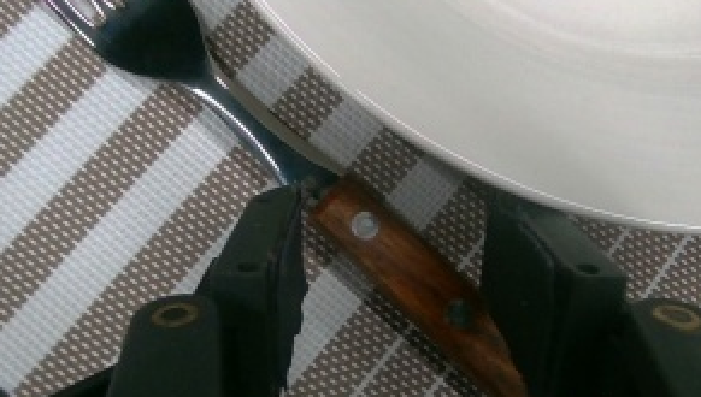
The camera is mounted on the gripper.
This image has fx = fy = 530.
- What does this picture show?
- A dark gripper is positioned around the wooden handle of a fork lying beside a white plate on a striped woven surface.
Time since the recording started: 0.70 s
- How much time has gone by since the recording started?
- 0.70 s have gone by since the recording started.
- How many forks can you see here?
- Just one
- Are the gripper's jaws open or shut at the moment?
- The gripper's jaws are open.
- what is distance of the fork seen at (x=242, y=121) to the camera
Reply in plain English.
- 121 millimetres from the camera.
